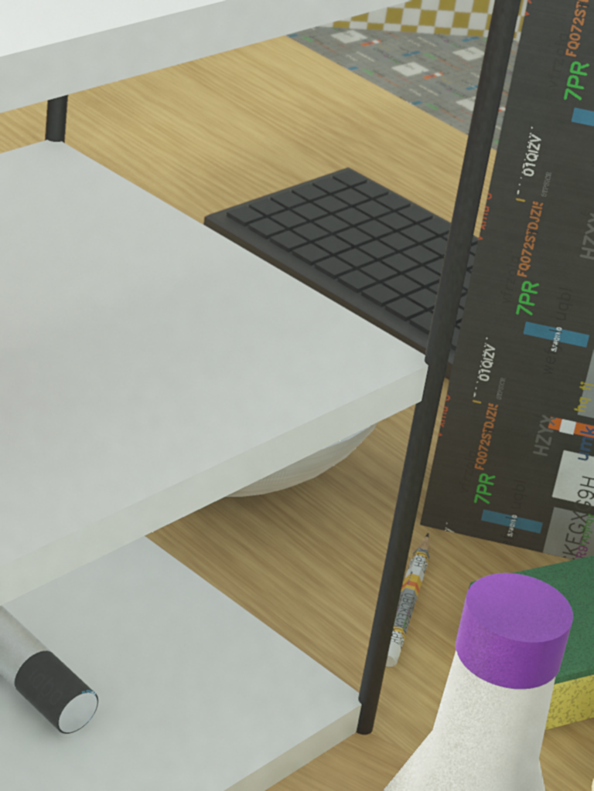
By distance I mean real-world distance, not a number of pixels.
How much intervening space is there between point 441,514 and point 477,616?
1.389 feet

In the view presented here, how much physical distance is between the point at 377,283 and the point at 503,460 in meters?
0.232

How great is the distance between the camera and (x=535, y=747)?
0.547 metres

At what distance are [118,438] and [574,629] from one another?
280 millimetres

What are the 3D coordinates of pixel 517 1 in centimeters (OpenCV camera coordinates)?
(7.4, -13.2, 64.3)

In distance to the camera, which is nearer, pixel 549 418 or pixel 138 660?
pixel 138 660

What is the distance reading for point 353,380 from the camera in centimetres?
70.5

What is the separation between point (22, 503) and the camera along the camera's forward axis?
616mm

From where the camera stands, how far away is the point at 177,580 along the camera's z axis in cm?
86.7

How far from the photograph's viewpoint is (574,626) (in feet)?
2.783

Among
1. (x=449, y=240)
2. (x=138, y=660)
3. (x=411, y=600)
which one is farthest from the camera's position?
(x=411, y=600)

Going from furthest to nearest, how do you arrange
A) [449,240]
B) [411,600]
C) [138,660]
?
[411,600] > [138,660] > [449,240]

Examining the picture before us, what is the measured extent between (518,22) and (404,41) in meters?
0.224

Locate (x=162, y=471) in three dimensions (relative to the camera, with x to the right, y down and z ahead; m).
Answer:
(-0.045, 0.025, 0.641)

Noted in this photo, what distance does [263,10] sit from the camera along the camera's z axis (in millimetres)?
557

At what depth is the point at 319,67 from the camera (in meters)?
1.427

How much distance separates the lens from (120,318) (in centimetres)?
72.1

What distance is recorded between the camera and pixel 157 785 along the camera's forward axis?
2.483 feet

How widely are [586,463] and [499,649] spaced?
404 mm

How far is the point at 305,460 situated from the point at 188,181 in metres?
0.386

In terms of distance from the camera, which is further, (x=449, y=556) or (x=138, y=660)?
(x=449, y=556)

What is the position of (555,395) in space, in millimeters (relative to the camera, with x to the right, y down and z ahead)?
(122, 0, 901)

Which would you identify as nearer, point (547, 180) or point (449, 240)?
point (449, 240)
